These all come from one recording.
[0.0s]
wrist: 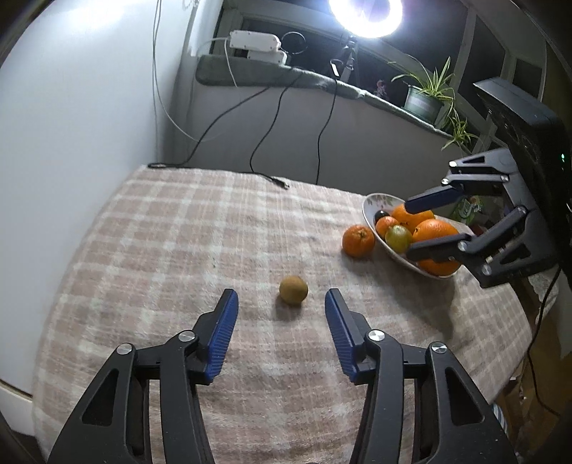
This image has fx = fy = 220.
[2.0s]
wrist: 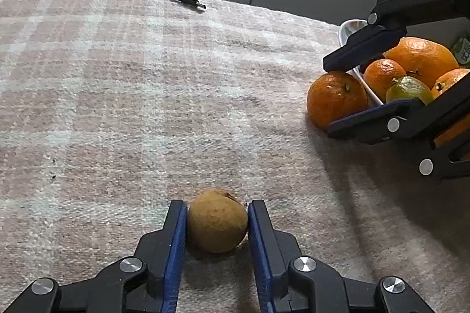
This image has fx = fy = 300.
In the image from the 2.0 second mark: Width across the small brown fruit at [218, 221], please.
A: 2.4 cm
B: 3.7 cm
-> A
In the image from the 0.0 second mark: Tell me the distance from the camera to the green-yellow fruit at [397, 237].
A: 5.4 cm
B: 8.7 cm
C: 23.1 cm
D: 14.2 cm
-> C
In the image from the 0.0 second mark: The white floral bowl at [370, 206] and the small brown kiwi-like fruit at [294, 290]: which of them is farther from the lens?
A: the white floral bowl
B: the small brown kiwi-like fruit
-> A
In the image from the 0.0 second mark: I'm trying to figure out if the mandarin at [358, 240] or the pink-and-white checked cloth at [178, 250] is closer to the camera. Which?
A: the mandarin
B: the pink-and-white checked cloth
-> B
